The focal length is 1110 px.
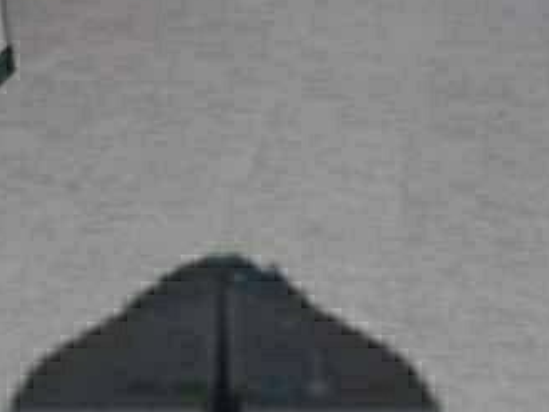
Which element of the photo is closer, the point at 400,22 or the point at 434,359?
the point at 434,359

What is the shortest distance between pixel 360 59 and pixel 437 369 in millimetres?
1588

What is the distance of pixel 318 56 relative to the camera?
3442 mm

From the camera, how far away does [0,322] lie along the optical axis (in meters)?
2.19

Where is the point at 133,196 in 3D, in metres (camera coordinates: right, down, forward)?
(-0.339, -0.023, 2.648)

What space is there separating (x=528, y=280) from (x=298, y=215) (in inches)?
21.50

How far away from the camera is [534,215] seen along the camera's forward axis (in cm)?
249.9

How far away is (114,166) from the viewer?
2810mm

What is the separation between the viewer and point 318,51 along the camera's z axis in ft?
11.44

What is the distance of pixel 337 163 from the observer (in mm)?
2759

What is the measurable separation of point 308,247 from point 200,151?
0.58m

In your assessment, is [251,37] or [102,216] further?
[251,37]

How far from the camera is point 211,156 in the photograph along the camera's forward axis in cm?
281.5

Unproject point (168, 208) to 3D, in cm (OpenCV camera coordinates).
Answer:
(-24.8, 0.5, 258.0)

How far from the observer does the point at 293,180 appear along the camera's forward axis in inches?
105.57

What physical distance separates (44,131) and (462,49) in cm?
130.8

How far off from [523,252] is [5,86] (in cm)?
174.6

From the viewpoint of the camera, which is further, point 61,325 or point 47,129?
point 47,129

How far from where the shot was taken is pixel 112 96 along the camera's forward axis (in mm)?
3240

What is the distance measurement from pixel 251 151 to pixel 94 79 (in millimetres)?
769

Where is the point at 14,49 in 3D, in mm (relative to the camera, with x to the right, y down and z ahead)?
(-863, -520, 3668)
